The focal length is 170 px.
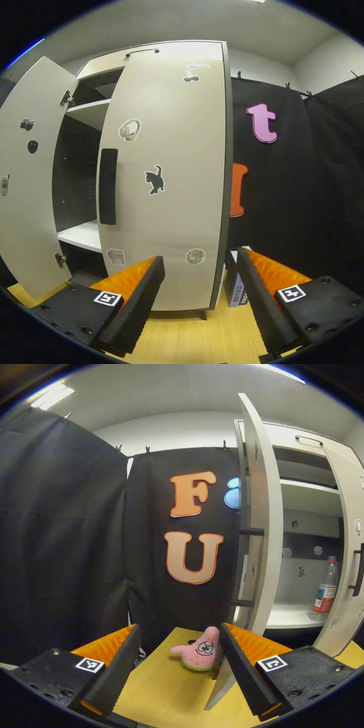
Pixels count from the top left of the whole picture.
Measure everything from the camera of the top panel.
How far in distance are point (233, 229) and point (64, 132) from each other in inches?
38.01

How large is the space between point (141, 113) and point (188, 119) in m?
0.11

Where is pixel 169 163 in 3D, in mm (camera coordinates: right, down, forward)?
(-26, -43, 338)

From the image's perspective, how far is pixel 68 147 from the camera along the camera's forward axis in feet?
1.63

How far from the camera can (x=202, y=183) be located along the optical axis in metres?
0.34

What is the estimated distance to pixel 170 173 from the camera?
1.110ft

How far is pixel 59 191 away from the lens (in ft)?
1.52

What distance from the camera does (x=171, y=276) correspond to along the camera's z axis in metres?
0.34

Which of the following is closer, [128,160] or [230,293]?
[128,160]

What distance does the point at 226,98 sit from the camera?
0.35 metres

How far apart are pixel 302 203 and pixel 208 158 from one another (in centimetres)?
82.9

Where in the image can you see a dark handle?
[107,186]

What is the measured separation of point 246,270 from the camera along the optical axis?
10.1cm

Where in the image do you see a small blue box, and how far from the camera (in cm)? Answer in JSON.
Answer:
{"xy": [235, 288], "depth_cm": 43.2}

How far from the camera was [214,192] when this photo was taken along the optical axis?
340 millimetres

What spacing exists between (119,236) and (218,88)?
0.47 metres

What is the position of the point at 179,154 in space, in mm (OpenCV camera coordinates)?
(-6, -66, 339)

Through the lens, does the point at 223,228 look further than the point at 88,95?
No
